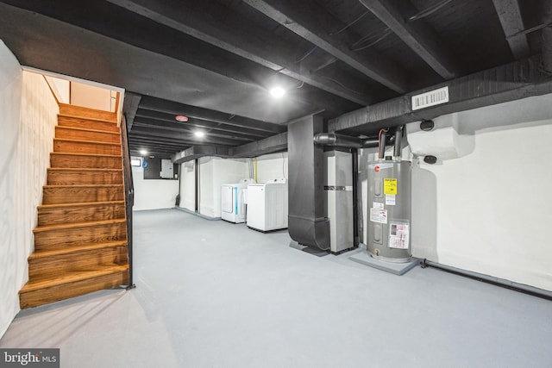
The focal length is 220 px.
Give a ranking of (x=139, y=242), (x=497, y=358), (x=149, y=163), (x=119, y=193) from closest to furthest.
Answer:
(x=497, y=358)
(x=119, y=193)
(x=139, y=242)
(x=149, y=163)

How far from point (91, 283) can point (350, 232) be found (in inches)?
122

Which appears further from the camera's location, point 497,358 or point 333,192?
point 333,192

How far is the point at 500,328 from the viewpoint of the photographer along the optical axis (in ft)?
5.00

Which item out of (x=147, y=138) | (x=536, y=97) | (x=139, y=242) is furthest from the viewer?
(x=147, y=138)

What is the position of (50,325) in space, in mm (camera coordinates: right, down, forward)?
(-1590, 997, 1546)

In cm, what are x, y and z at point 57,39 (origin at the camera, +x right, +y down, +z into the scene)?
(-136, -90, 136)

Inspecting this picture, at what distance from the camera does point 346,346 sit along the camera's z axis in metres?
1.36

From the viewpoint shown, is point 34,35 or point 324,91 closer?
point 34,35

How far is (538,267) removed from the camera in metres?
2.03

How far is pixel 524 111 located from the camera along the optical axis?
2098 mm

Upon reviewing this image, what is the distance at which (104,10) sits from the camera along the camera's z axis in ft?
4.35

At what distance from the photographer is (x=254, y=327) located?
1.53m

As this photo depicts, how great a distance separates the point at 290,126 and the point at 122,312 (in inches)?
112

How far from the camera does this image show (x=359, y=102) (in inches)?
99.0

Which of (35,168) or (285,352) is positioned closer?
(285,352)

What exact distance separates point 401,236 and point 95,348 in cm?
292

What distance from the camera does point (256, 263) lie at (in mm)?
2762

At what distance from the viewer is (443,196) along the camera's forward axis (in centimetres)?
259

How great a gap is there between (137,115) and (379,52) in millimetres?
3235

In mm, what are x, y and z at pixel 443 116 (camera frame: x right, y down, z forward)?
(1835, -736, 2398)

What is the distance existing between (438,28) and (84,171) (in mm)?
3834

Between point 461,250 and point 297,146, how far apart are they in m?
2.32
